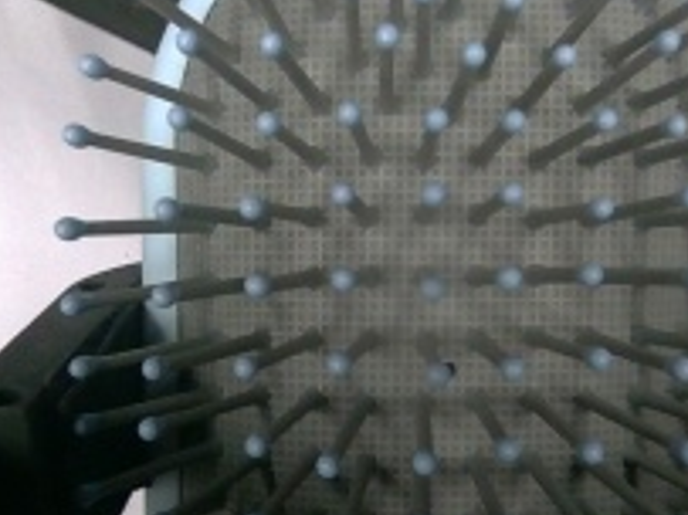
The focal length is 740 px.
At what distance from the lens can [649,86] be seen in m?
0.078

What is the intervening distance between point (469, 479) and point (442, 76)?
0.141 ft

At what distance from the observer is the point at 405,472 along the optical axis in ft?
0.258

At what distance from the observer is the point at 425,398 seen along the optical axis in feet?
0.258

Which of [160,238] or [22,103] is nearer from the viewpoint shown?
[160,238]

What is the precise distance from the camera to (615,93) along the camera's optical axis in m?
0.078

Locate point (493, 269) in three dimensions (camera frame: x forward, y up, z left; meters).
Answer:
(0.079, -0.001, -0.016)

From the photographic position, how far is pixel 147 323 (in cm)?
8.2

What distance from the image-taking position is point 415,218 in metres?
0.079

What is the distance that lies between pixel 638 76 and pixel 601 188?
0.041ft

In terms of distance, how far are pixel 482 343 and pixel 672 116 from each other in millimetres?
31

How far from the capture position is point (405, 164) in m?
0.078

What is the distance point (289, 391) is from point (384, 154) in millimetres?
27

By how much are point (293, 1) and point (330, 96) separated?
0.011 m

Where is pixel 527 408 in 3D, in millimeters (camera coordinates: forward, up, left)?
(79, -16, -20)

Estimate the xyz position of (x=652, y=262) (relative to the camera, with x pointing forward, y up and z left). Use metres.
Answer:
(0.080, -0.001, -0.034)

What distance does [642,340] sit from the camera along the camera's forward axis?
0.079m

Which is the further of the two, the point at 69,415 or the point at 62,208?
the point at 62,208

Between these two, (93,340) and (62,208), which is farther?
(62,208)

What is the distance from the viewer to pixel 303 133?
0.079m
